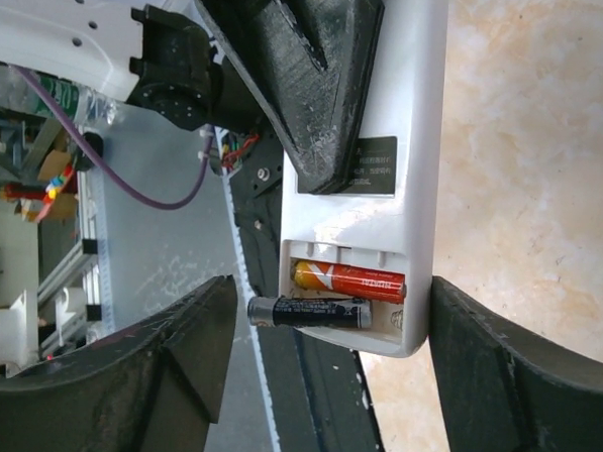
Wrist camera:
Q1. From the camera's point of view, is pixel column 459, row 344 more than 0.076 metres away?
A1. Yes.

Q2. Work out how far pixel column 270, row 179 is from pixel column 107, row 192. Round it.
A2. I get 46 centimetres.

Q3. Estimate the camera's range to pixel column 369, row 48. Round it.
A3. Estimated at 12 centimetres.

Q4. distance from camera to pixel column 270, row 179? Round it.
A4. Pixel column 270, row 179 sits about 46 centimetres away.

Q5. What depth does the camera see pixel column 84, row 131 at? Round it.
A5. 83 centimetres from the camera.

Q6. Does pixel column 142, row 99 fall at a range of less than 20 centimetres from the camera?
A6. No.

